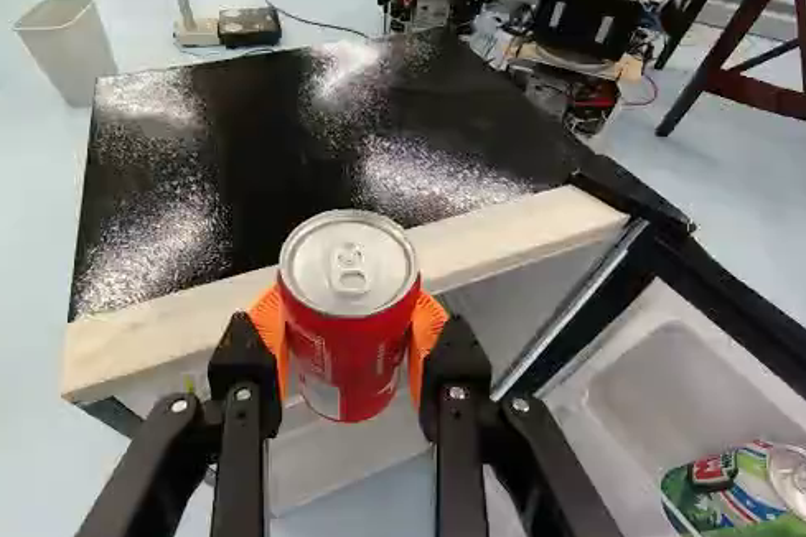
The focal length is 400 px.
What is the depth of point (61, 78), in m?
1.725
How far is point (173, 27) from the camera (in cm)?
244.9
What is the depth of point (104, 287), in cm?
28.9
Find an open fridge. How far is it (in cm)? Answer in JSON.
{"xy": [289, 142], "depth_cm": 39.5}
